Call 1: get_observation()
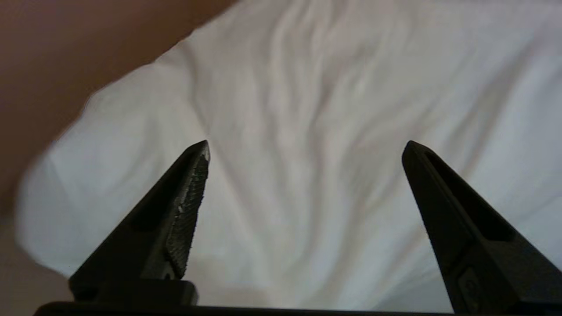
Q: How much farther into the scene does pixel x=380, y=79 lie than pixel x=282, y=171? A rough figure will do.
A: 6 inches
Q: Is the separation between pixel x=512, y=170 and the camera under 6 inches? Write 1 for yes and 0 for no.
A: 0
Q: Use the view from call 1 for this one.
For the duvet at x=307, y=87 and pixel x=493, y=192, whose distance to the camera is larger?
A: The duvet at x=307, y=87
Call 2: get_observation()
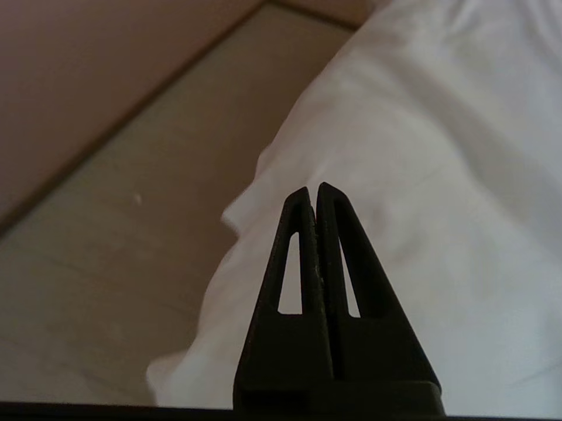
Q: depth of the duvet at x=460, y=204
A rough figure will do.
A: 12 inches
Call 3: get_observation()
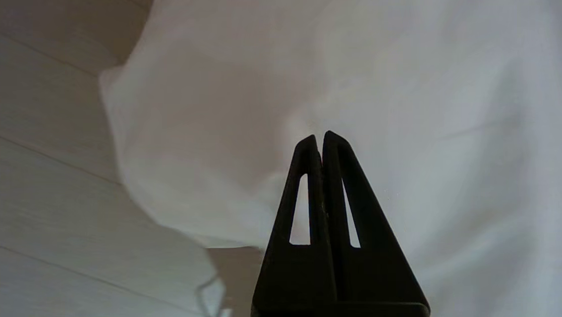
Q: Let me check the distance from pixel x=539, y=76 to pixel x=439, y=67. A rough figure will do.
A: 3 inches
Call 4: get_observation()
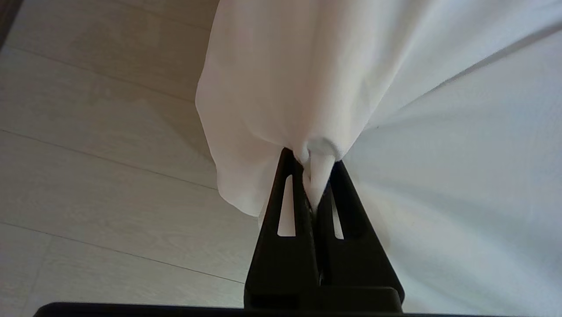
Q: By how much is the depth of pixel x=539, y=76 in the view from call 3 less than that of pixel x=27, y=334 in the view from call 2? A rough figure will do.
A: 23 inches
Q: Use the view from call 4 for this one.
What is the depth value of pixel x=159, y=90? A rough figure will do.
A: 28 inches
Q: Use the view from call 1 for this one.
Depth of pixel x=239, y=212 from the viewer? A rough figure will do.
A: 14 inches
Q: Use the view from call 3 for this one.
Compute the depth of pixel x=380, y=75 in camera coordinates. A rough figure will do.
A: 6 inches
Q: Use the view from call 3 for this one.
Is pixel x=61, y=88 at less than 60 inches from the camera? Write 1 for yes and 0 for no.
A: 1
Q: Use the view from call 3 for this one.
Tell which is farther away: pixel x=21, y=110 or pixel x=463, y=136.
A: Pixel x=21, y=110
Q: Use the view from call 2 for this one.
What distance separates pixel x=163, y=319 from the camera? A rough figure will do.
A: 33 inches
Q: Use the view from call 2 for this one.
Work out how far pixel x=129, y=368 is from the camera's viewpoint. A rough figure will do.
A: 30 inches
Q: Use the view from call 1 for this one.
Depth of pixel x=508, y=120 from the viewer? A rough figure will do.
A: 15 inches
